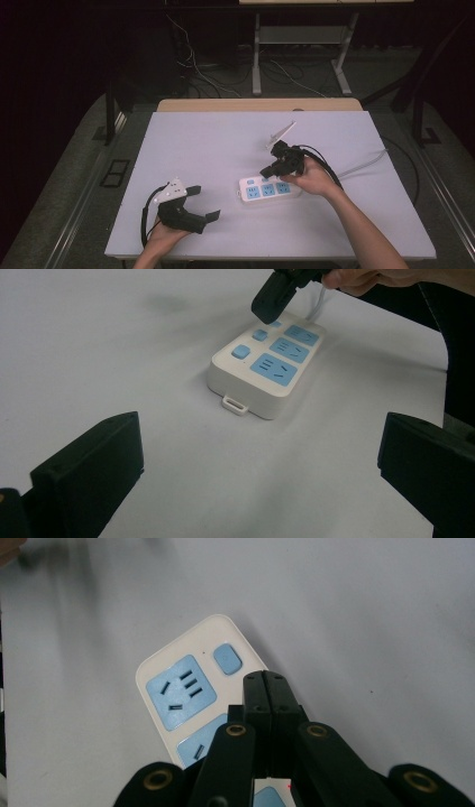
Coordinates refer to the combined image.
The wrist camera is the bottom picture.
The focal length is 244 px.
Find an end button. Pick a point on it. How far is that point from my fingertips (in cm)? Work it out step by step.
Where the fingertips would meet: pixel (256, 686), depth ≈ 11.2 cm
End button: pixel (228, 661), depth ≈ 13.8 cm
Forward = object depth − fingertip depth = 13.8 − 11.2 = 2.6 cm
Right of the fingertips ≈ -1.4 cm
Down from the fingertips ≈ -1.3 cm
Distance = √(forward² + right² + down²) = √(2.6² + (-1.4)² + (-1.3)²) = 3.2 cm
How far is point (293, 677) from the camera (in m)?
0.159
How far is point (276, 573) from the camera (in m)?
0.185
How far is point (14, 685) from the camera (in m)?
0.208
